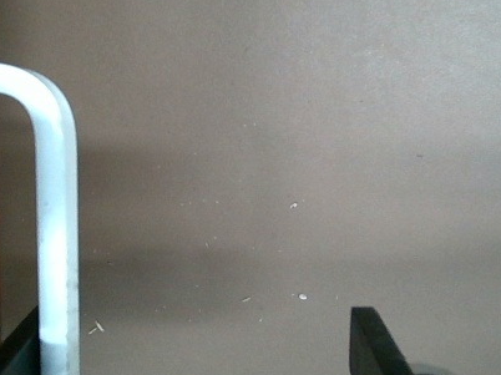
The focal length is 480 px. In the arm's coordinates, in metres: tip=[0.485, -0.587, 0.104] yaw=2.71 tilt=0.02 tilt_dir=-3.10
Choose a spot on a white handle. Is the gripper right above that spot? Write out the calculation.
White handle: pixel (44, 101)
Where the gripper would land: (216, 243)
Offset right in the picture ≈ -0.037 m
Offset up in the picture ≈ 0.079 m
Picture right, in the arm's axes = (cos(yaw), sin(yaw)) = (cos(2.71), sin(2.71)) = (-0.908, 0.418)
Picture up, in the arm's axes = (-sin(yaw), cos(yaw)) = (-0.418, -0.908)
Move = offset right · picture right + offset up · picture up = -0.037 · (-0.908, 0.418) + 0.079 · (-0.418, -0.908) = (0.001, -0.087) m
Goal = tip + move = (0.485, -0.587) + (0.001, -0.087) = (0.486, -0.674) m
Length of the move = √(0.001² + (-0.087)²) = 0.087 m
Lined up (within 0.02 m)? 0.087 ≥ 0.02, so no
